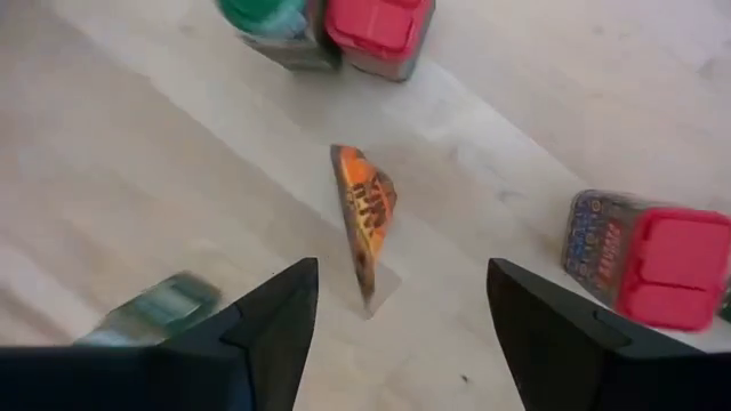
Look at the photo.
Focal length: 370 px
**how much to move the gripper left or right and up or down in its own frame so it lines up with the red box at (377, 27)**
left 0.2 inches, up 2.9 inches

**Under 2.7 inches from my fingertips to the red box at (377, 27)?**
no

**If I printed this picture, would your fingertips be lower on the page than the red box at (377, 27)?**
yes

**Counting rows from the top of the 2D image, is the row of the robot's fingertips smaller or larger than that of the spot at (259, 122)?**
larger

